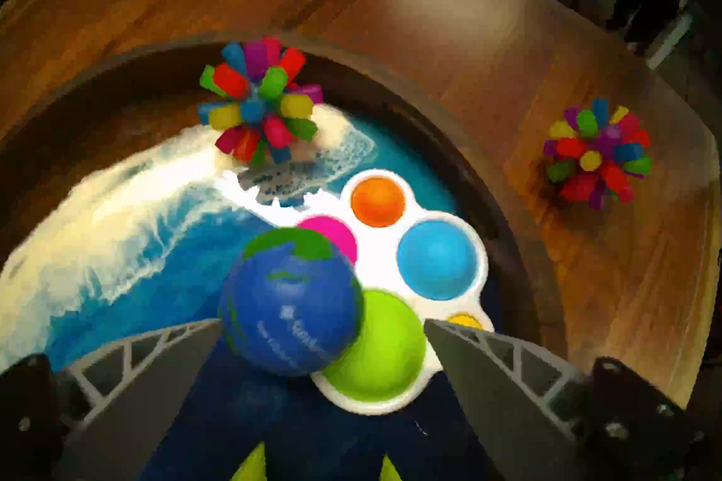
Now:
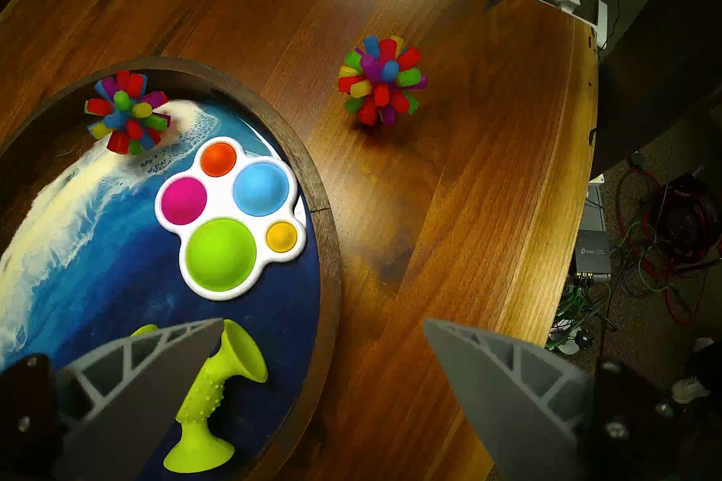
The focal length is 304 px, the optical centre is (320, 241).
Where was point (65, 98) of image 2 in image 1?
[150, 56]
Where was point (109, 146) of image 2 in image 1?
[220, 143]
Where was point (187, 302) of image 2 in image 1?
[304, 405]
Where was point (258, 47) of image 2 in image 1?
[422, 61]
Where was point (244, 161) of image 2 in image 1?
[415, 213]
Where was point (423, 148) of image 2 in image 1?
[612, 243]
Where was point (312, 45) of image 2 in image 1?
[489, 79]
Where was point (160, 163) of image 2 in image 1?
[285, 185]
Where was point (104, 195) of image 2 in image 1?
[189, 210]
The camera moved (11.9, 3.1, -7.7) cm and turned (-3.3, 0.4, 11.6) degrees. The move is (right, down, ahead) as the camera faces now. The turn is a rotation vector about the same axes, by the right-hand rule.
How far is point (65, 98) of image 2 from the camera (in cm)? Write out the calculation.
Same point in image 1: (150, 56)
Lens distortion: too large to triangulate
Estimated depth ≈ 27.0 cm
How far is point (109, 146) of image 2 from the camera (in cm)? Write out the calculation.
Same point in image 1: (220, 143)
Lens distortion: too large to triangulate
Estimated depth ≈ 25.2 cm
